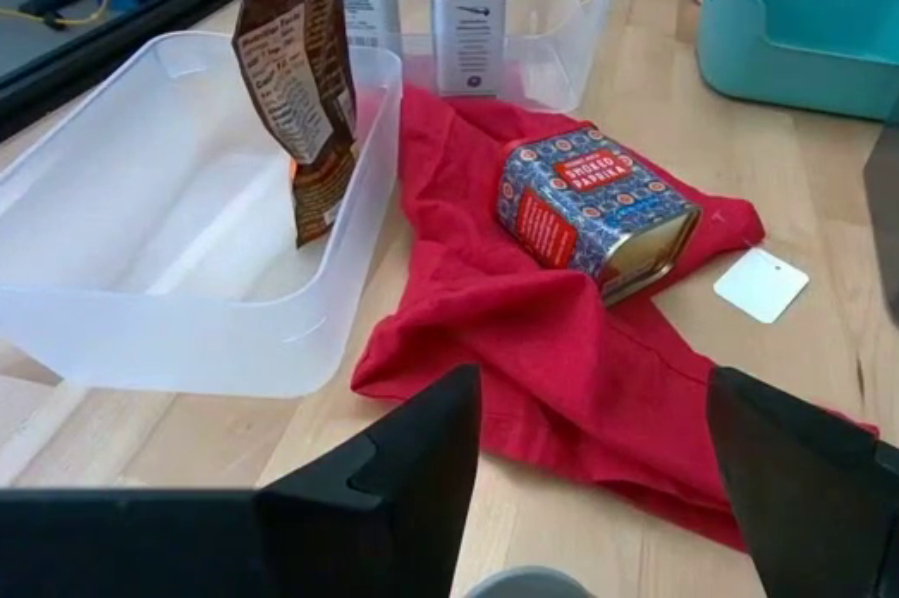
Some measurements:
At a 17 mm opening, is the white tag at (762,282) too wide for the gripper fingers?
yep
Which 3D move takes the red cloth at (595,375) to the brown packet at (289,31), stated as camera left/right, up/down and forward/back distances? (in millimeters) Use signs: + is right and down and forward.
(-123, -138, +27)
Consider the red cloth at (595,375). Is the white tag to its right or its left in the image?
right
What vertical direction in the picture is the white tag from the red cloth at (595,375), up or down?
up
